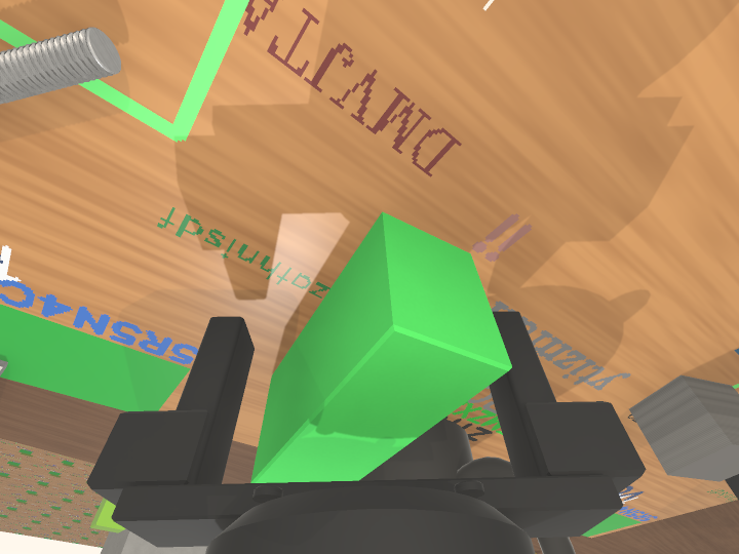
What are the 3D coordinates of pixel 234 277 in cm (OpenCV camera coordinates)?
(-4.2, 0.0, 11.7)

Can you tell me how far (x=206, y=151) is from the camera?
0.090m

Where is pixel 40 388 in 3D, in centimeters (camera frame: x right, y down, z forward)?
(-13.7, 4.6, 15.6)

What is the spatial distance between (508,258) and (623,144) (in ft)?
0.132

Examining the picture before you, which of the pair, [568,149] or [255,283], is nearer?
[568,149]

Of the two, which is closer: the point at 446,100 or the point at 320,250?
the point at 446,100

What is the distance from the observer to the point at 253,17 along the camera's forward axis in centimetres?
7.2

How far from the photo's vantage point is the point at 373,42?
7.6cm

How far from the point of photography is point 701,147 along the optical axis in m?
0.092

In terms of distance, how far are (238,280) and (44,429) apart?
0.149 metres

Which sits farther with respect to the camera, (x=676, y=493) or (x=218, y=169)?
(x=676, y=493)

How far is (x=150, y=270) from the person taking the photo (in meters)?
0.114

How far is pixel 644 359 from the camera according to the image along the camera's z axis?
152 millimetres

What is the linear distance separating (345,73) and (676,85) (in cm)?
7.3

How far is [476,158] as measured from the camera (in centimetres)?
9.3

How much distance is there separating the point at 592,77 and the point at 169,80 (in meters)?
0.091

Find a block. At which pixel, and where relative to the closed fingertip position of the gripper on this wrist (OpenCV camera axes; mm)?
[380,359], offset (3, 0, -37)

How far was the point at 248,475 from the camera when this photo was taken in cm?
22.3
